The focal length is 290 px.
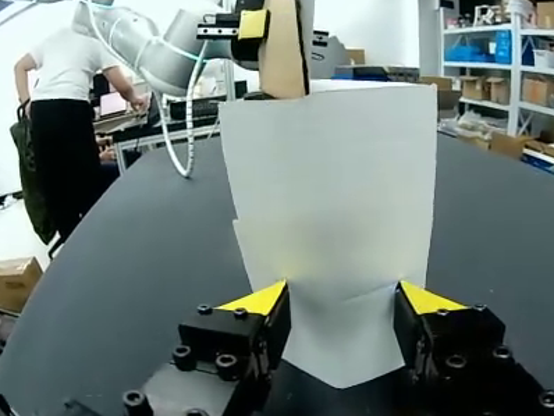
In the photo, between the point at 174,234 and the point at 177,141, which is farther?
the point at 177,141

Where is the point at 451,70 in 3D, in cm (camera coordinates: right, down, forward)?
(207.9, -170.2, 283.4)

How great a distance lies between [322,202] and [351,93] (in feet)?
0.112

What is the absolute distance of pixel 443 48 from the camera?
9.024ft

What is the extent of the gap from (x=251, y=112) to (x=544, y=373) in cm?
19.1

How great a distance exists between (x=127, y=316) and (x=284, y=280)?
150 millimetres

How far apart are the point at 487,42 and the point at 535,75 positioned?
821 millimetres

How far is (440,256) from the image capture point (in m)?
0.208

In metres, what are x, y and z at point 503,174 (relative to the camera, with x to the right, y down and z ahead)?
(0.332, -0.045, 0.339)

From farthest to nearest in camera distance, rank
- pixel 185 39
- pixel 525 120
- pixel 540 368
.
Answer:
pixel 525 120, pixel 185 39, pixel 540 368

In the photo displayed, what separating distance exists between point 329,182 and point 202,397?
70 millimetres

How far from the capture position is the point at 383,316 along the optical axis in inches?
4.29

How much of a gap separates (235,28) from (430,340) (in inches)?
11.86

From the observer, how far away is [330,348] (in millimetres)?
114

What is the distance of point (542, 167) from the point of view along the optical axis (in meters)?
1.517

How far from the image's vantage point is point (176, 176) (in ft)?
1.576

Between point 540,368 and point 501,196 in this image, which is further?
point 501,196

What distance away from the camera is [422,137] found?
0.280ft

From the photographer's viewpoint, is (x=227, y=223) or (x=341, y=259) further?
(x=227, y=223)

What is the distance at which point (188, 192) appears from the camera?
15.87 inches

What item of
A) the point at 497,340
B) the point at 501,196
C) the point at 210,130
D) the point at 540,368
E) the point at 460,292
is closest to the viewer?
the point at 497,340

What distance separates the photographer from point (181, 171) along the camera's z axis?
471mm

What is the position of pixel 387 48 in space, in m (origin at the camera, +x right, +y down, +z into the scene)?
(1.287, -1.982, 3.036)
